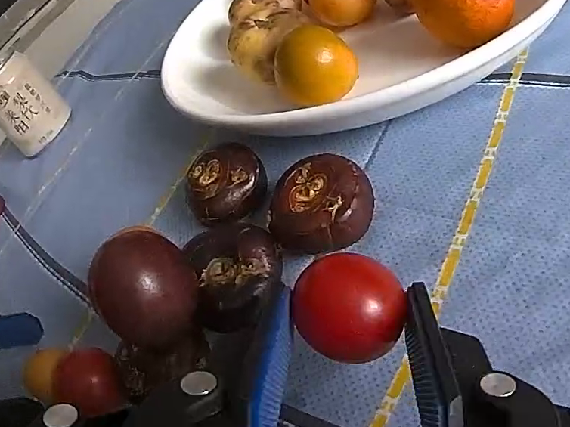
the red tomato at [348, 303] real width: 2.9 centimeters
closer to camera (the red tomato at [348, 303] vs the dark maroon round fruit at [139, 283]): the red tomato
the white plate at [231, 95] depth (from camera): 25.4 centimeters
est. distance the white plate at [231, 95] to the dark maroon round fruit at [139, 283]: 14.3 centimeters
